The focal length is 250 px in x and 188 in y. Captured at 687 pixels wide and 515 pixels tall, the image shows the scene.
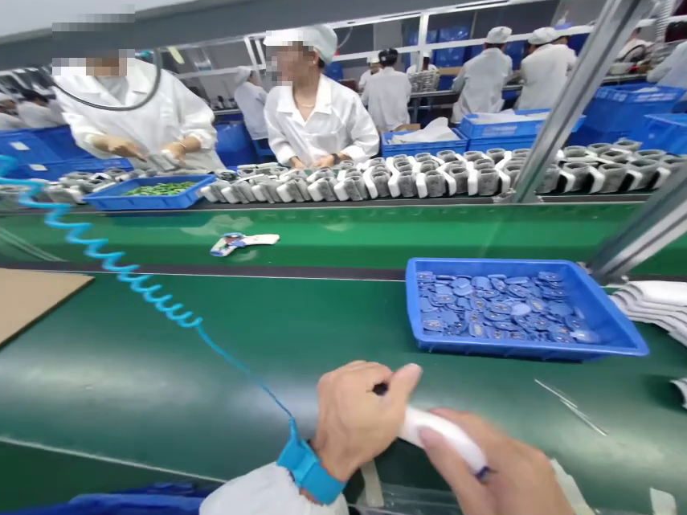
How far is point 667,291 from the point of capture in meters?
0.345

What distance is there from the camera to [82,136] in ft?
3.062

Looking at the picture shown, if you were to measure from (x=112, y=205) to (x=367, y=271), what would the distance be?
3.085ft

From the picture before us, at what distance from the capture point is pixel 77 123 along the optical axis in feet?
2.972

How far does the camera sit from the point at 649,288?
34.0cm

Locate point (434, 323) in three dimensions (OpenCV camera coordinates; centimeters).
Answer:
(13.3, 12.8, 36.4)

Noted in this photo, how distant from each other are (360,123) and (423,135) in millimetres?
986

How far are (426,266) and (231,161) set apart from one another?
10.731 feet

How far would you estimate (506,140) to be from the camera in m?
1.649

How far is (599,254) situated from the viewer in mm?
398

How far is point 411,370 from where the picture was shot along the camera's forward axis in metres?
0.254

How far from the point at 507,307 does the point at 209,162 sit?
132.8 cm

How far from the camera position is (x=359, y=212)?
0.816 meters

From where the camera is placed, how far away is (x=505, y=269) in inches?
16.60

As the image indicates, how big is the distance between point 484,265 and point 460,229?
1.339ft

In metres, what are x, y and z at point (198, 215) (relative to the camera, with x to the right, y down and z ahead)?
(-0.507, -0.197, 0.882)

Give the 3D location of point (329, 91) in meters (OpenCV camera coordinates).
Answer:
(-0.052, -0.821, 0.935)

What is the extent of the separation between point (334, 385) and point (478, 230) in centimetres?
75.1
